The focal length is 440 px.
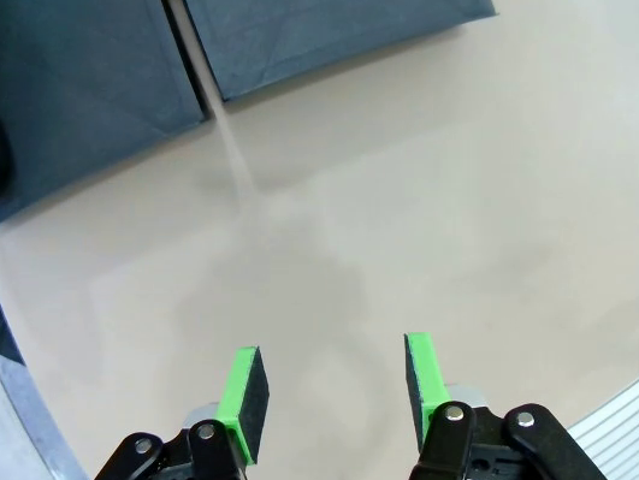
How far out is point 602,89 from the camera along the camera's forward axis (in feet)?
1.186

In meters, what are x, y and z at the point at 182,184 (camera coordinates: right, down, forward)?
(-0.110, -0.044, 0.336)

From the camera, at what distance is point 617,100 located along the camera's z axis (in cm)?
36.4

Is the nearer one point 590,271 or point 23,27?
point 23,27

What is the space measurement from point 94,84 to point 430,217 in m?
0.276

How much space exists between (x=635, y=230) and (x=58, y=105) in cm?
53.0

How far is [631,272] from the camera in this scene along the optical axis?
37.5 centimetres

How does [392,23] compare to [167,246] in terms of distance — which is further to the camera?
[167,246]

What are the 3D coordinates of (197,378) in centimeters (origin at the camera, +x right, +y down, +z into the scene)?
(-10.2, 11.6, 34.6)

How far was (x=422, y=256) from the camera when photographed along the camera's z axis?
35.5 centimetres

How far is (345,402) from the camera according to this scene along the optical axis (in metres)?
0.357

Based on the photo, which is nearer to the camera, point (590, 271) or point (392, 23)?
point (392, 23)

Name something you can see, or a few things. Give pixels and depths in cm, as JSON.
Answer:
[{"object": "stand", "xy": [329, 0], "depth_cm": 26.7}]

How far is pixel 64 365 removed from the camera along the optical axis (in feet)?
1.101

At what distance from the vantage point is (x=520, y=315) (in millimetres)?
366

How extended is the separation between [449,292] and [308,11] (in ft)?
0.817

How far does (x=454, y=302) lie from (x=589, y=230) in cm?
15.9

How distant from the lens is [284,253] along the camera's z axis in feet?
1.135
